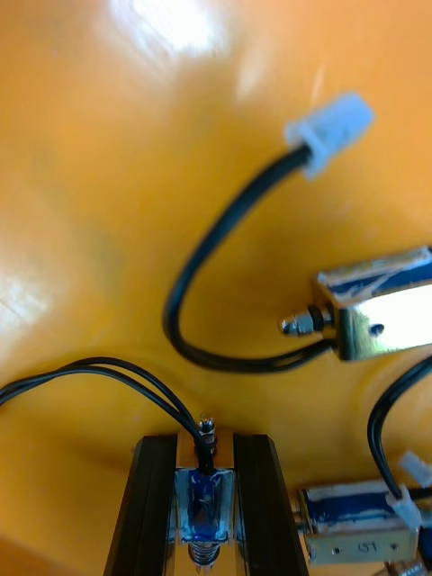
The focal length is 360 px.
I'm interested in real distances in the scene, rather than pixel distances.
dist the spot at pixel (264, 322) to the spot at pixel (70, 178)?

5.2 cm

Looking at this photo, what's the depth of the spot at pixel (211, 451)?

I'd estimate 9.2 cm.

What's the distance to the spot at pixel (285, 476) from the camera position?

Depth: 10.4 cm.

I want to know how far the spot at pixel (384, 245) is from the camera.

The depth is 7.6 cm.

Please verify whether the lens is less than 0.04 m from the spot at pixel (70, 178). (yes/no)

no

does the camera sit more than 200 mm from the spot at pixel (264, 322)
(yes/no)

no

